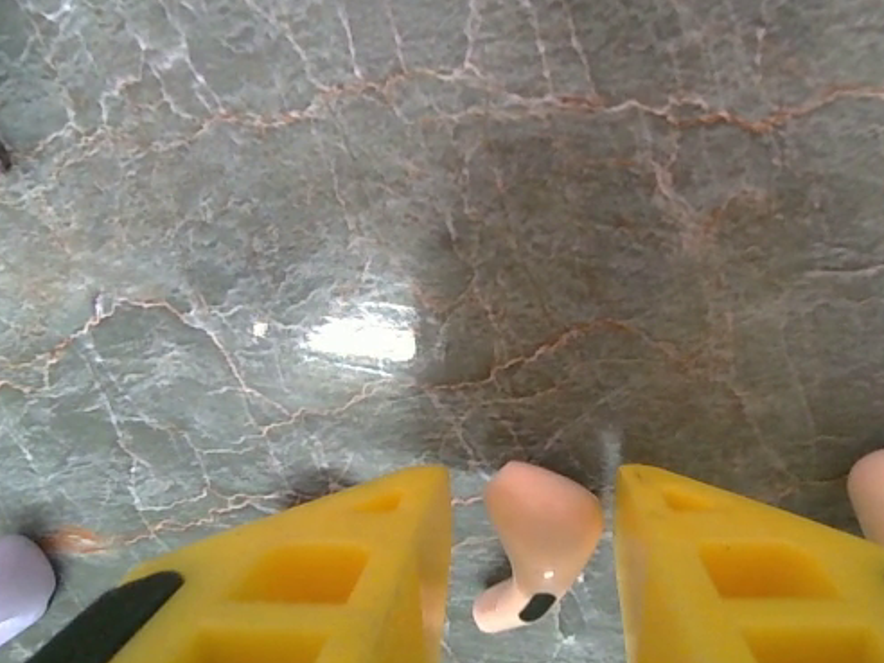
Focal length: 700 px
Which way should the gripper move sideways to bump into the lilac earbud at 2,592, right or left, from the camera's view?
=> left
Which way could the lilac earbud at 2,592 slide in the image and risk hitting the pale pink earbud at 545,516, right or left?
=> right
